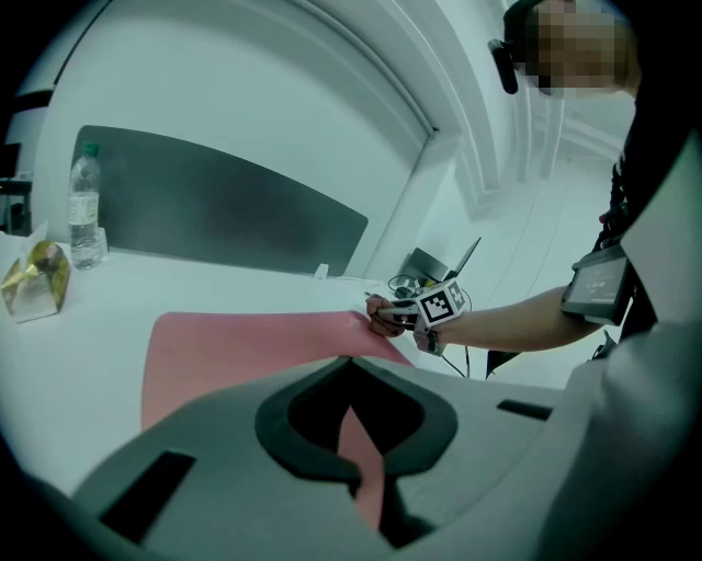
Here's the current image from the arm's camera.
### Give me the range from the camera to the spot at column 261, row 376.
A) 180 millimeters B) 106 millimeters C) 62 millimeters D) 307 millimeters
A

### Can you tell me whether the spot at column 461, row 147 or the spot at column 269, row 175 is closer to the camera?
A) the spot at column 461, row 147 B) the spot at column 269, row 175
B

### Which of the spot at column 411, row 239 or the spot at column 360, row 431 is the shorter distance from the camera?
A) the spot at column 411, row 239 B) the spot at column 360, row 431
B

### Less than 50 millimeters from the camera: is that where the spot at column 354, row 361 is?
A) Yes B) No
B

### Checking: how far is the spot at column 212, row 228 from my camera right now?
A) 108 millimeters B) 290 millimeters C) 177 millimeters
B

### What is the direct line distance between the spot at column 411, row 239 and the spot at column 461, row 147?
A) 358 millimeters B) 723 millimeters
B

